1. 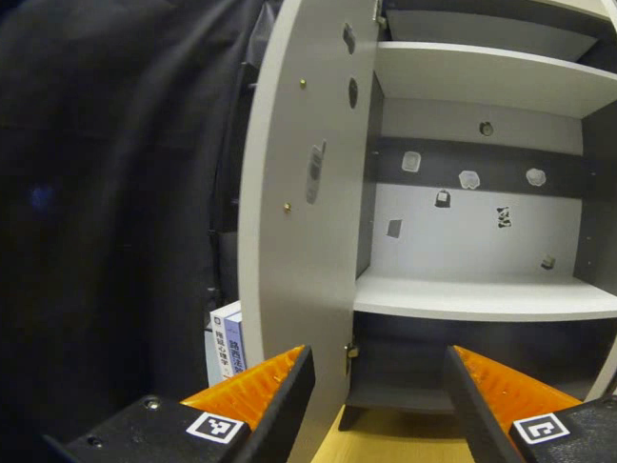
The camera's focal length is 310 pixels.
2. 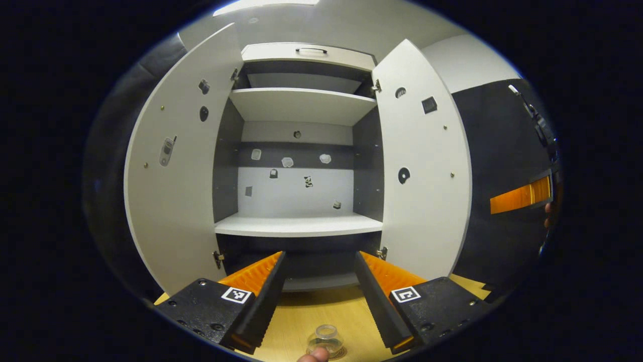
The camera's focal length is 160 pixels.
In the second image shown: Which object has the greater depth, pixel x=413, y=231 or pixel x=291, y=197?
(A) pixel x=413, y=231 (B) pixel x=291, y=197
(B) pixel x=291, y=197
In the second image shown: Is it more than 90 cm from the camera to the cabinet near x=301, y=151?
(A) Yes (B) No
(B) No
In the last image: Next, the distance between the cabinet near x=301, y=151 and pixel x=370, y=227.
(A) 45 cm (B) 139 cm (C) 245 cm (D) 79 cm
(A) 45 cm
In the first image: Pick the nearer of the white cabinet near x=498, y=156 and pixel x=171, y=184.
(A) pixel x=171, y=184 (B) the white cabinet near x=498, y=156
(B) the white cabinet near x=498, y=156
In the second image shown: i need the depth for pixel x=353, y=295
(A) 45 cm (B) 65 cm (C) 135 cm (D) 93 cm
(A) 45 cm
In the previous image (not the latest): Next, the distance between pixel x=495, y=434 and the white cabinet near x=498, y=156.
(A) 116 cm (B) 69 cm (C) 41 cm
(B) 69 cm
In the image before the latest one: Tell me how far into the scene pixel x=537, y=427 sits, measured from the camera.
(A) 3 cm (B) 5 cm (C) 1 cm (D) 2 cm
(B) 5 cm
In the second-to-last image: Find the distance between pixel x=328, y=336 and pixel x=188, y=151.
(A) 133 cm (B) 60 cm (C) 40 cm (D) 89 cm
(B) 60 cm
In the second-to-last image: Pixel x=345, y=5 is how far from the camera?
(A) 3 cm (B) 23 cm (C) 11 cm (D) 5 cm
(B) 23 cm
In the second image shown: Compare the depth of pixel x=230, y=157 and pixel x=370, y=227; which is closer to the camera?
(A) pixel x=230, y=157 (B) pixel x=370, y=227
(B) pixel x=370, y=227
